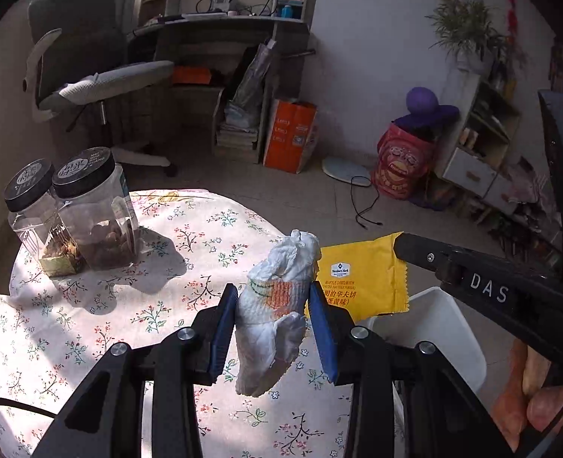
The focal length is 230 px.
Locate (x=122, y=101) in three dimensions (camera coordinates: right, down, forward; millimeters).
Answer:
(-835, -685, 867)

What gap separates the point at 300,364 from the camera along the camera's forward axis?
0.239 metres

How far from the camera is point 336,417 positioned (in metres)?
0.194

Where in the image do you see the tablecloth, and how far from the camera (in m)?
(135, 311), 0.242 m

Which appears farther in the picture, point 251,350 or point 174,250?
point 174,250

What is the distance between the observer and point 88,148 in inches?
31.53

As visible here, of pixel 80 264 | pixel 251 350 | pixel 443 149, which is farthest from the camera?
pixel 443 149

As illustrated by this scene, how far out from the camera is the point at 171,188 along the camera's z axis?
87.2 cm

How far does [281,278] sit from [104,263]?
0.308 meters

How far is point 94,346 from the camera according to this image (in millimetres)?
190

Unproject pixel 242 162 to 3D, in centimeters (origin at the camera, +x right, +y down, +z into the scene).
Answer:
(-18.9, -32.4, 109.2)

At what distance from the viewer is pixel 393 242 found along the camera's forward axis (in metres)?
0.156

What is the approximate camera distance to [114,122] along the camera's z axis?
898 millimetres

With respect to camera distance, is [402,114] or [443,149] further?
[402,114]

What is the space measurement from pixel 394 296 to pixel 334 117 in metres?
1.226

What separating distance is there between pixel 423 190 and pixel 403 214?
12.90 inches

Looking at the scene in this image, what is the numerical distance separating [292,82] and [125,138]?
0.978 meters

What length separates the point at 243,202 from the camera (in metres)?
0.872
